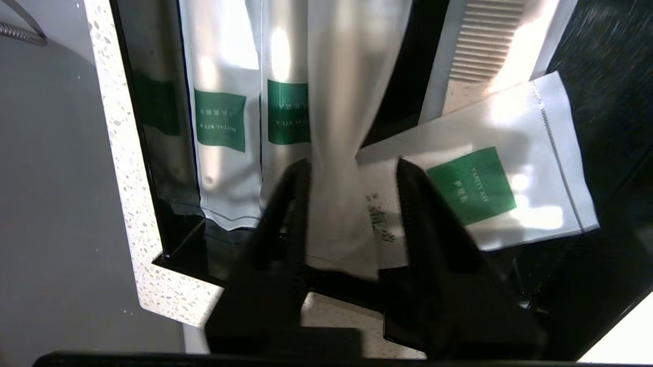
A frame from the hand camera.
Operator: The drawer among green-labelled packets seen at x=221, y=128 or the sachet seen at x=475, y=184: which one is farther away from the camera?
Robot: The drawer among green-labelled packets
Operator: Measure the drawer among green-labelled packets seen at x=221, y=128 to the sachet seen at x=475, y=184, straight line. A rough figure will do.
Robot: 5in
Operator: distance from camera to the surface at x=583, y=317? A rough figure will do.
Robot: 5in
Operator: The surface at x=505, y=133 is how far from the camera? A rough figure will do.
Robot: 5in
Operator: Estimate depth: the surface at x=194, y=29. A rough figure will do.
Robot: 5in
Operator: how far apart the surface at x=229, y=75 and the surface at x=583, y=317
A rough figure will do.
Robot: 7in
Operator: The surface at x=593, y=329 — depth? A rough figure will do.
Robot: 5in
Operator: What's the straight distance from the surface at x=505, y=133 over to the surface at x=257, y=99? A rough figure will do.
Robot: 4in
